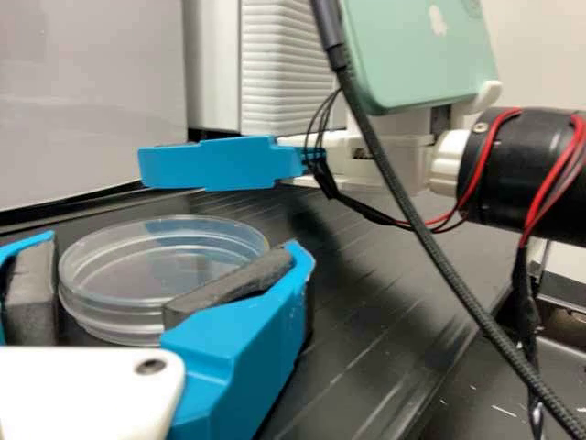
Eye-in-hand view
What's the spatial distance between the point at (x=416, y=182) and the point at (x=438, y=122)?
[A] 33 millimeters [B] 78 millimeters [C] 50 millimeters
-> A
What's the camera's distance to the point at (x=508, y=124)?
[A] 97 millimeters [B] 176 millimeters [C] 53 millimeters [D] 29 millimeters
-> B
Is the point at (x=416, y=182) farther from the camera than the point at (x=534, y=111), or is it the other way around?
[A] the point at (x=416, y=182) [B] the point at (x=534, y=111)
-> A
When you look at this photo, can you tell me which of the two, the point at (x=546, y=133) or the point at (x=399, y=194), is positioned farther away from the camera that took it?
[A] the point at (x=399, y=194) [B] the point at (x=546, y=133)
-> B
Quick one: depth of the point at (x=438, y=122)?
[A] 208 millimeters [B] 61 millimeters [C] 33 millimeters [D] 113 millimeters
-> A
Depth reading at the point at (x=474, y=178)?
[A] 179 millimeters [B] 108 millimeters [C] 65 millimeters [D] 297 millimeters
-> A
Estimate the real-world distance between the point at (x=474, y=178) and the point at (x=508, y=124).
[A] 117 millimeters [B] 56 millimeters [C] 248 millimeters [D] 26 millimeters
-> D
